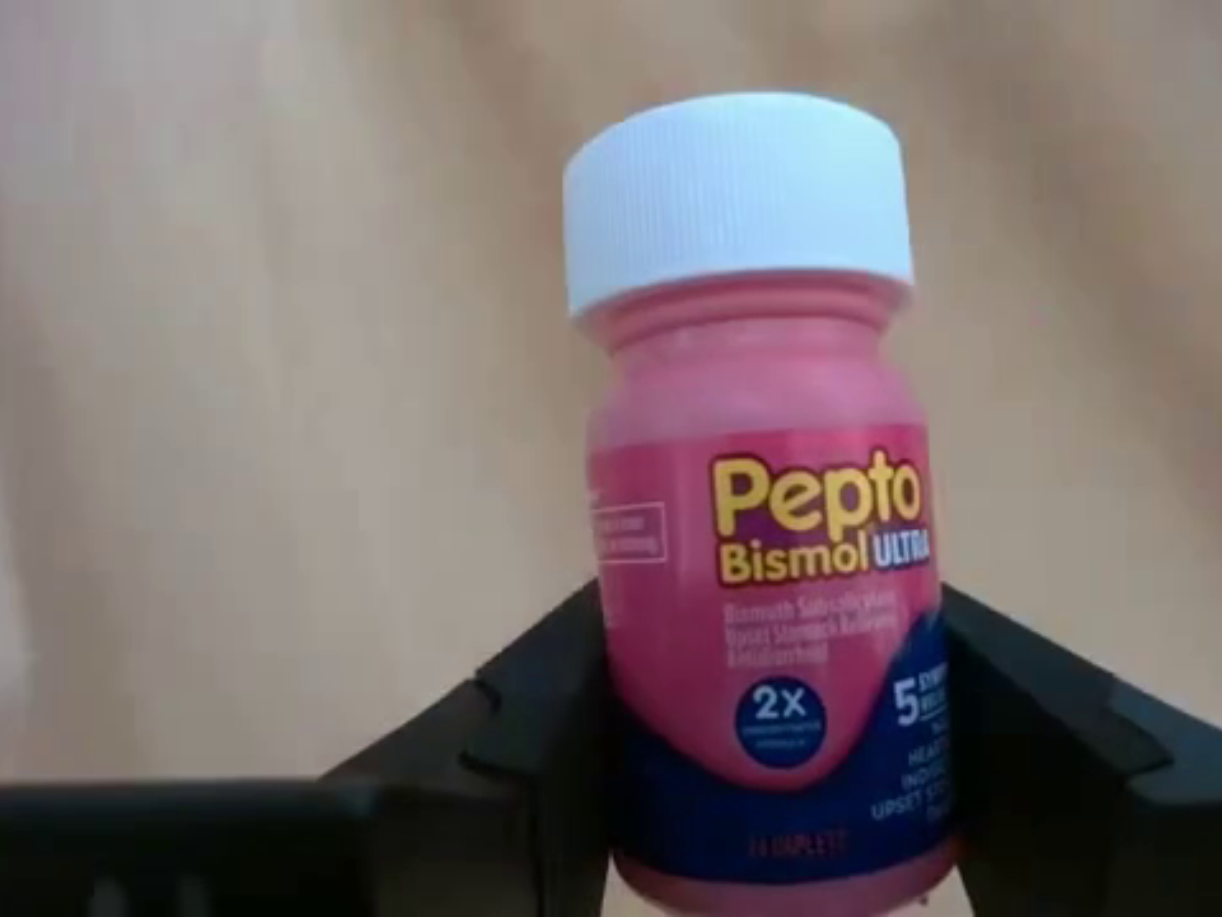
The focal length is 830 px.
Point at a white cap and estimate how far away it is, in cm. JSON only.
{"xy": [737, 205], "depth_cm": 7.7}
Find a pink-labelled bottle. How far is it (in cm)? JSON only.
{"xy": [770, 640], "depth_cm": 7.4}
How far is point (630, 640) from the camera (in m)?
0.079
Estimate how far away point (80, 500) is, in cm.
16.2
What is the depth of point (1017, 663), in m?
0.078
